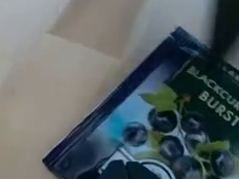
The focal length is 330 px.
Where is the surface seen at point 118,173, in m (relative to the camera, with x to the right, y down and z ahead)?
(0.000, 0.024, 0.093)

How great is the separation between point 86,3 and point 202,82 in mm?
54

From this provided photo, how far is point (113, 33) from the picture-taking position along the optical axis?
0.129 m

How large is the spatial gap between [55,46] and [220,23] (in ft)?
0.191

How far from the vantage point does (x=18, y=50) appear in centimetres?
12.1

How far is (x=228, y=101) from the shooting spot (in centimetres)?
11.9

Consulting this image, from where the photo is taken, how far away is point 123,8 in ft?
0.441

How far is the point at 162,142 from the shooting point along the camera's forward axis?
4.35 inches

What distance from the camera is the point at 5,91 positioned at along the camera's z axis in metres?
0.114

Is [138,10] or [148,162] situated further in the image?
[138,10]

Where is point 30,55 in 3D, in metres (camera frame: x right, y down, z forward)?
(-0.032, -0.012, 0.121)

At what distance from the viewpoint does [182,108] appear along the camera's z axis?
0.380 feet

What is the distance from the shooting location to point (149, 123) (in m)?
0.113

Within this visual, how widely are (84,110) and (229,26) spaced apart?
2.14 inches

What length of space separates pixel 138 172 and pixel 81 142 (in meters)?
0.024
